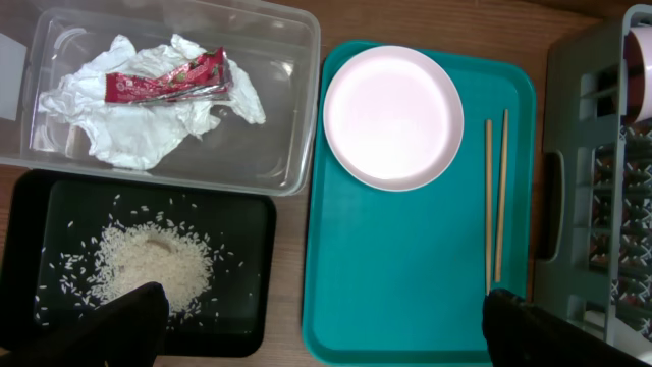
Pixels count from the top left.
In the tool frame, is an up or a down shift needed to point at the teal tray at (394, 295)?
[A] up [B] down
B
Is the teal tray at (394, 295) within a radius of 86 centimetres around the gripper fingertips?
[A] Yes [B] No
A
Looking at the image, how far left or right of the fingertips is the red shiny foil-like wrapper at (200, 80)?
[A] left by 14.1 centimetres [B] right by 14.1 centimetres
A
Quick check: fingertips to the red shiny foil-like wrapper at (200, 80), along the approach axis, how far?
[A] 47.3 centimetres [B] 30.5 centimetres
B
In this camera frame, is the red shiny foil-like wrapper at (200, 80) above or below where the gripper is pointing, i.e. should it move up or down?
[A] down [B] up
B
